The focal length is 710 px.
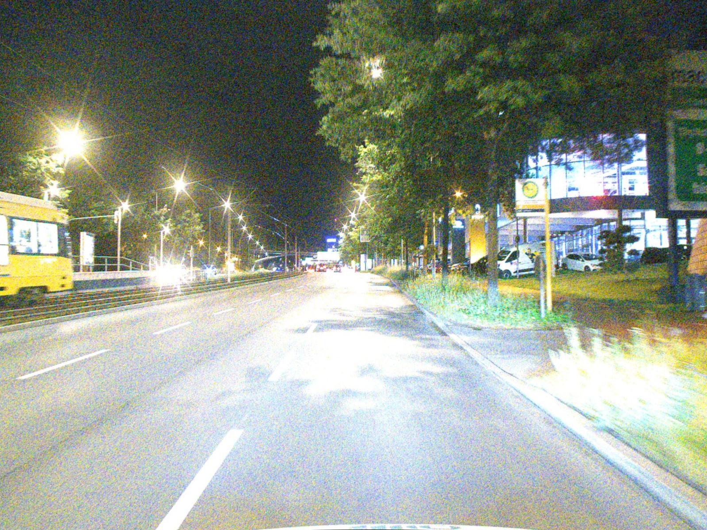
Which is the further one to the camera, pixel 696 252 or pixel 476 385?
pixel 696 252

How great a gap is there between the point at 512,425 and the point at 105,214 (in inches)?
2809

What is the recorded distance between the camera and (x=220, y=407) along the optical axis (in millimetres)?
7837

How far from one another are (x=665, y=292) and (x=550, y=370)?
42.2 ft

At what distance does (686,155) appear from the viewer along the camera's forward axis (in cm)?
2131

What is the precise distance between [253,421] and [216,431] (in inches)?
24.9

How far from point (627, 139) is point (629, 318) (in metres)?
4.23

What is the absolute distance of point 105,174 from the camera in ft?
236

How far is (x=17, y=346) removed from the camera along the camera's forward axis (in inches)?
511

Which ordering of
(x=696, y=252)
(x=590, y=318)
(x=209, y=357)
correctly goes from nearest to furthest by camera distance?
1. (x=209, y=357)
2. (x=590, y=318)
3. (x=696, y=252)

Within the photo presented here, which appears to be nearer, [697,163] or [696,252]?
[697,163]

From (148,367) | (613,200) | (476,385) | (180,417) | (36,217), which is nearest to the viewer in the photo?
(180,417)

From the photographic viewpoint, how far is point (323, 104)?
19.3 meters

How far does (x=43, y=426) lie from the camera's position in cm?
690

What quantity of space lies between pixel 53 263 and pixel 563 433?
24168mm

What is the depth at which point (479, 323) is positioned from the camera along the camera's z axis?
1759 centimetres

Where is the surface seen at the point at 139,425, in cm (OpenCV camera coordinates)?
(-205, 146, 690)

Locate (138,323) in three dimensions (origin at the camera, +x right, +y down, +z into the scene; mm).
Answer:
(-5410, 1415, 18113)

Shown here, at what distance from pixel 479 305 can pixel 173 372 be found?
36.2 feet

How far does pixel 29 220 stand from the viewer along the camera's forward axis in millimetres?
25228

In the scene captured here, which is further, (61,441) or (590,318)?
(590,318)

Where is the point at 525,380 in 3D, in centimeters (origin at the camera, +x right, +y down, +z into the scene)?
(227, 145, 935)

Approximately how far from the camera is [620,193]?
191ft
